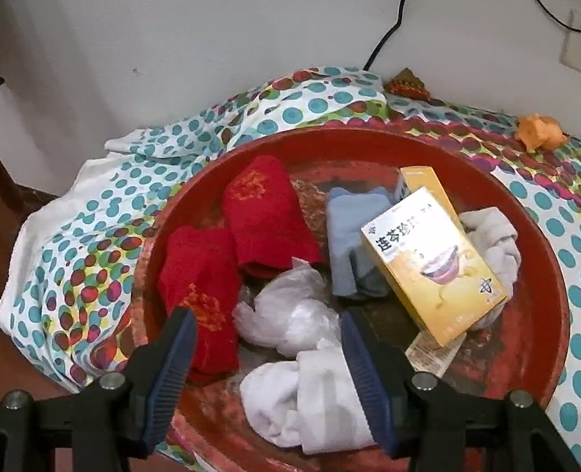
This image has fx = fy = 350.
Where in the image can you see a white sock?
(307, 396)
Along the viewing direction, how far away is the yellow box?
7.1 in
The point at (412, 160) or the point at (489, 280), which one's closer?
The point at (489, 280)
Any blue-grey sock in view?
Yes
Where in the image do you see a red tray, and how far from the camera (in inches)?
(548, 272), 8.5 in
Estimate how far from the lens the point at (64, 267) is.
15.3 in
